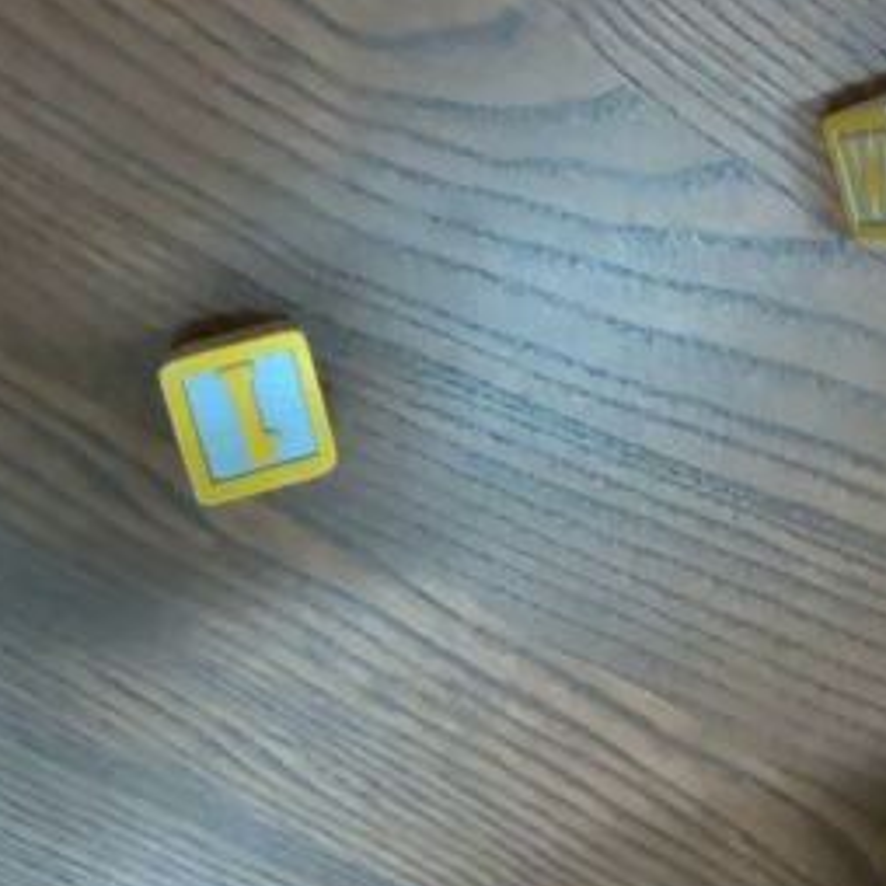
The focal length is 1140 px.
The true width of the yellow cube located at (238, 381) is 3.0 cm.
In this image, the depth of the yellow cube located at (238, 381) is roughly 22.4 cm.
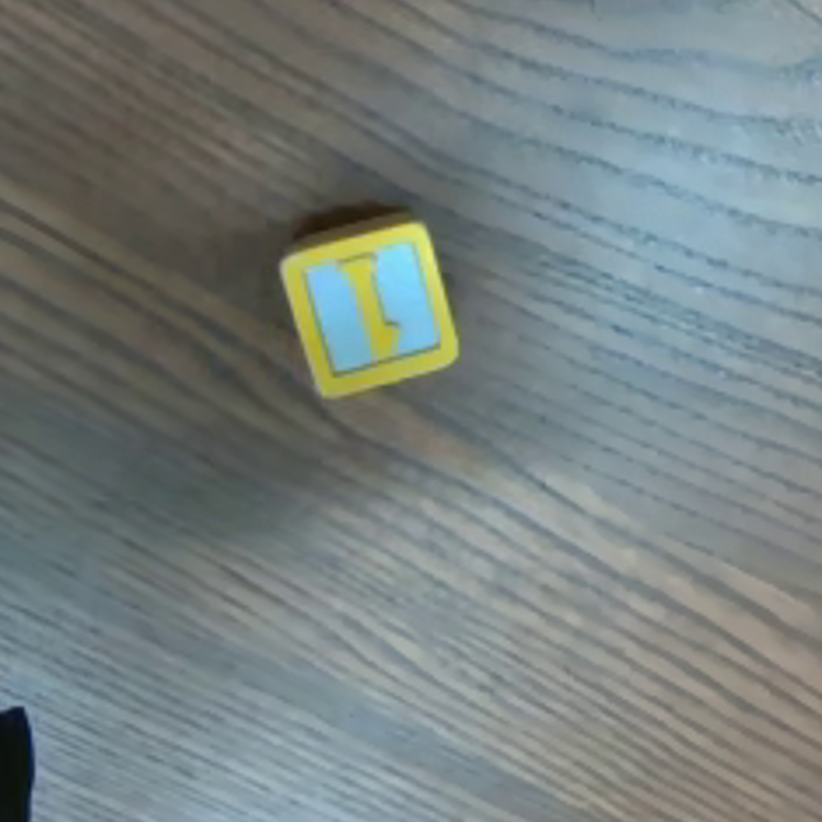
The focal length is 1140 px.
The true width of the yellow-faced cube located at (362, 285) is 2.9 cm.
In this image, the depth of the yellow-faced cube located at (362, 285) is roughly 22.4 cm.
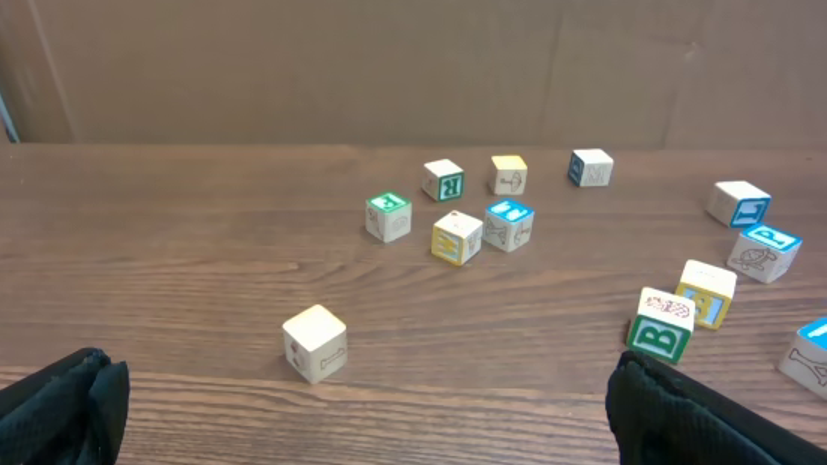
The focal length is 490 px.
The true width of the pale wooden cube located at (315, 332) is 4.2 cm.
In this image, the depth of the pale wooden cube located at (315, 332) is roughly 29.7 cm.
